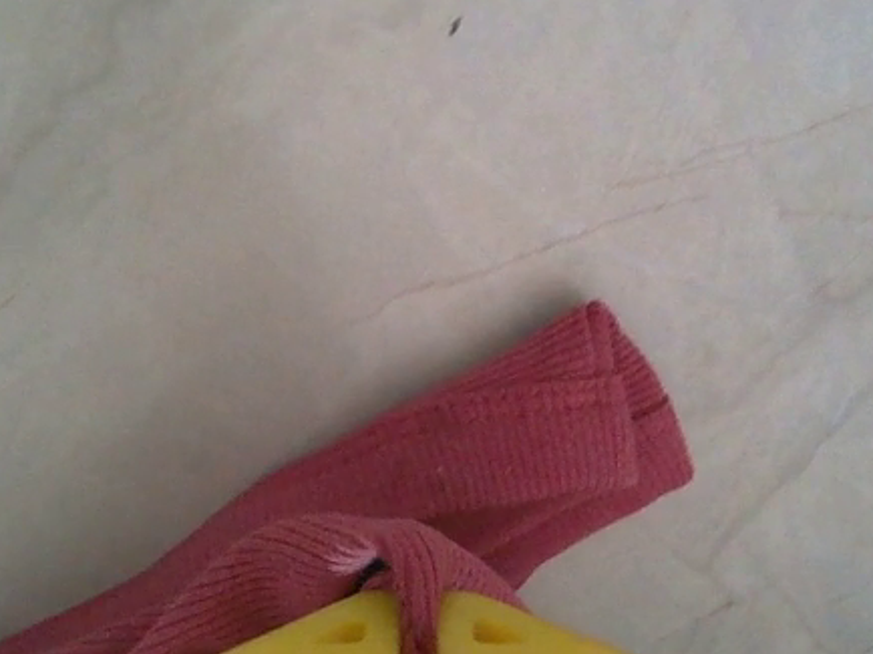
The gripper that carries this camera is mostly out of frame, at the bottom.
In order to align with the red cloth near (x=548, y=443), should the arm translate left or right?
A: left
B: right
B: right
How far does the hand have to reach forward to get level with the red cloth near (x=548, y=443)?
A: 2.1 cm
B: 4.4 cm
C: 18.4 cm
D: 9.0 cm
B: 4.4 cm
